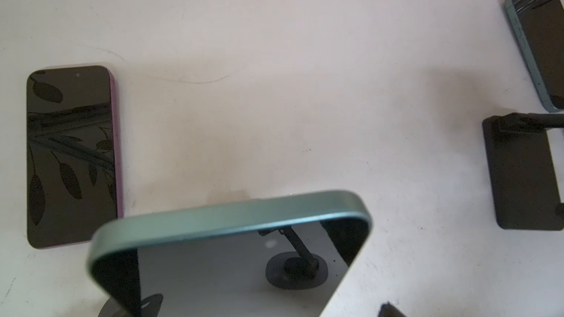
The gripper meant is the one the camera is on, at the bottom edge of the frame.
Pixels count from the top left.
From the jaws, how far left or right is the black stand located at (529, 207), in inches? Roughly is fine.

11 right

camera to the black stand located at (529, 207) distance pls
Measure in inches. Roughly is fine. Digits only.

10

How far left/right must the TCP travel to sit in line with the dark phone located at (73, 131), in inches? Roughly is fine.

6 left

What vertical jog, in the gripper frame, puts the fingertips in line with the dark phone located at (73, 131), in inches? Roughly is fine.

1 up

